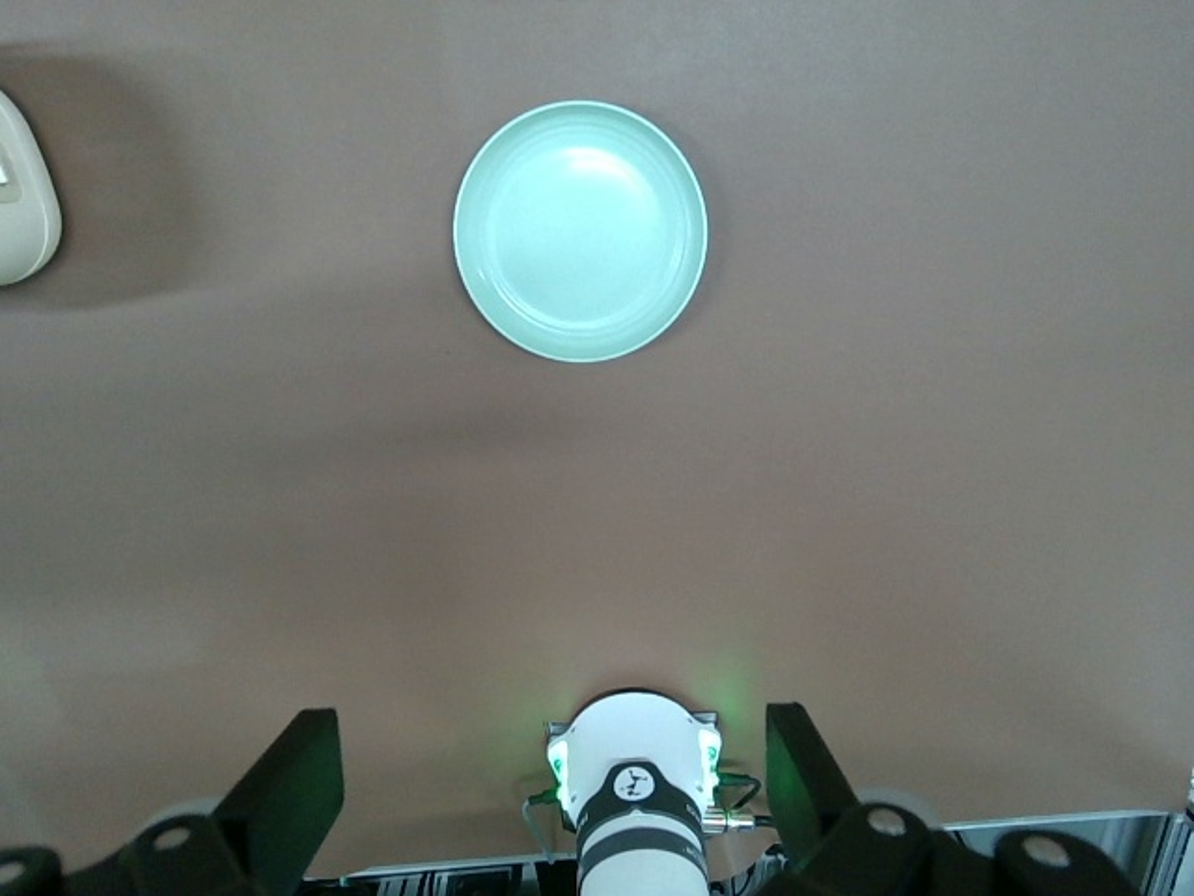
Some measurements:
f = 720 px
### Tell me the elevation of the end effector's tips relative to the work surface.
~0.481m

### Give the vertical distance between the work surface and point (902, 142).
~0.000m

